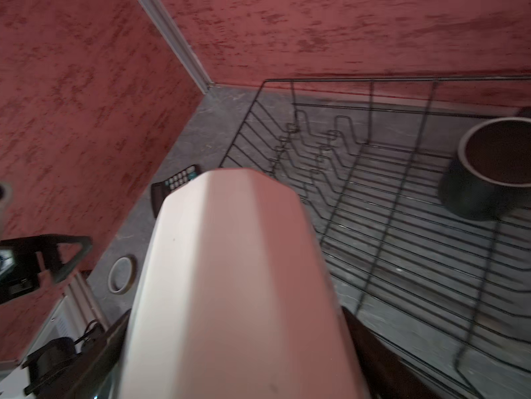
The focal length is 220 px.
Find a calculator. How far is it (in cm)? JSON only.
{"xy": [160, 189], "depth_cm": 63.1}
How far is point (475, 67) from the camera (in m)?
0.343
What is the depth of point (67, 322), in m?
0.630
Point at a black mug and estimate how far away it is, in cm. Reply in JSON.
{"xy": [487, 153], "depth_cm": 26.4}
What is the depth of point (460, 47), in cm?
33.3
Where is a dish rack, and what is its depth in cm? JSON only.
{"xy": [447, 283], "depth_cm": 30.2}
